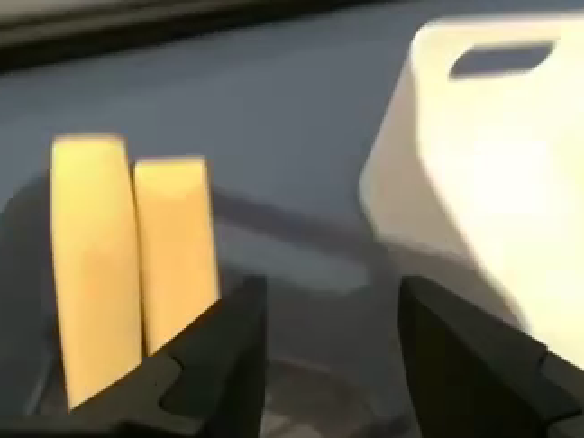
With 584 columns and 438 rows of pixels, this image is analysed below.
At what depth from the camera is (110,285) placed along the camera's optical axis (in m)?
0.13

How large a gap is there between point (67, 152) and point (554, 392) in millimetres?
119

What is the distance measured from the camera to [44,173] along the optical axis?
0.24 meters

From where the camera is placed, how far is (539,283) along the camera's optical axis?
0.888 feet

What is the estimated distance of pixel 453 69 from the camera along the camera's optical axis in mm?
261

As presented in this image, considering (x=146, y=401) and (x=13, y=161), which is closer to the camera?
(x=146, y=401)

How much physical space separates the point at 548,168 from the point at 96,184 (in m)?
0.26

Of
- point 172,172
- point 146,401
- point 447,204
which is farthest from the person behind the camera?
point 447,204

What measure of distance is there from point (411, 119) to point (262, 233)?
79mm

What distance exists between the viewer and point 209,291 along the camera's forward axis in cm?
14.3

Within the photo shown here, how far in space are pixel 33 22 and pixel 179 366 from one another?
0.788 ft

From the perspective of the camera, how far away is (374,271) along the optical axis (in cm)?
25.3

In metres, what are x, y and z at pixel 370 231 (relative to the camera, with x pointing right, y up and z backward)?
(0.035, -0.005, -0.264)

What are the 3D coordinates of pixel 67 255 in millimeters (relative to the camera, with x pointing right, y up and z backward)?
(-51, -8, -131)

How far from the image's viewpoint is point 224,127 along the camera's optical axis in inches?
10.82

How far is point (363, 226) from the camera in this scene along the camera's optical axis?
0.27 m

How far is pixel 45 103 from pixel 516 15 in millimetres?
308

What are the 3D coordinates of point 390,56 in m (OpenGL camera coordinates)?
(0.056, 0.094, -0.335)

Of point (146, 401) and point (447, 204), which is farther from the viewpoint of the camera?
point (447, 204)

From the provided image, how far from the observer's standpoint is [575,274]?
27.9 cm

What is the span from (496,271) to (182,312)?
175mm

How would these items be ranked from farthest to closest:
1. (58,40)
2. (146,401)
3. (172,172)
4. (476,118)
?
(476,118) → (58,40) → (172,172) → (146,401)
